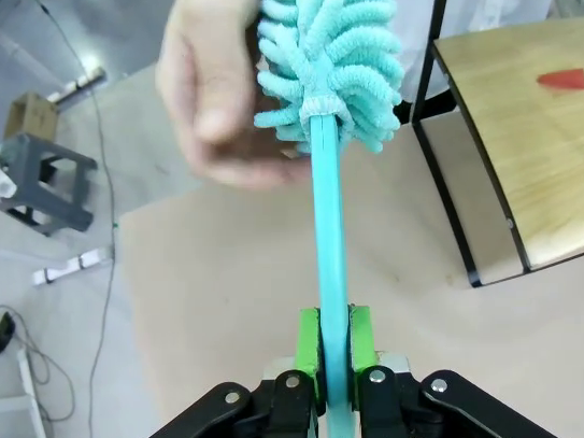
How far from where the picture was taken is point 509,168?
25.5 cm

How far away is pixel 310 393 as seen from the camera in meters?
0.10

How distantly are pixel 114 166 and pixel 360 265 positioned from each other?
5.055 feet

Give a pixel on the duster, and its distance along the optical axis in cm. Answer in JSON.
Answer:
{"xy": [327, 28], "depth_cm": 12.9}

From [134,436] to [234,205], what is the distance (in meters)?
1.30

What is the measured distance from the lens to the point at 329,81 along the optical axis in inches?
5.14

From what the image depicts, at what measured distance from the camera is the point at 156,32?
1.80 metres

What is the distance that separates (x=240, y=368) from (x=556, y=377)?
36.3 cm

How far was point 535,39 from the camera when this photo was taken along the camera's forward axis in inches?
10.79

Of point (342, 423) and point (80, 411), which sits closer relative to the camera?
point (342, 423)

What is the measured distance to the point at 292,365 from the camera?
0.12 metres

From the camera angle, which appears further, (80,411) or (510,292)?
(80,411)

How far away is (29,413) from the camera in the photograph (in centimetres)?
136.4

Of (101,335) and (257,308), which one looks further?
(101,335)

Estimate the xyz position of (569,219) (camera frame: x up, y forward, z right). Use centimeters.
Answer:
(0.0, 23.7, 20.4)

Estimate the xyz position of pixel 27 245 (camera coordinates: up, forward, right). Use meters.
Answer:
(-0.130, 1.601, -1.294)

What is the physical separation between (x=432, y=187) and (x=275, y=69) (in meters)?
0.32

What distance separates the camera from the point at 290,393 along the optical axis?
99 millimetres
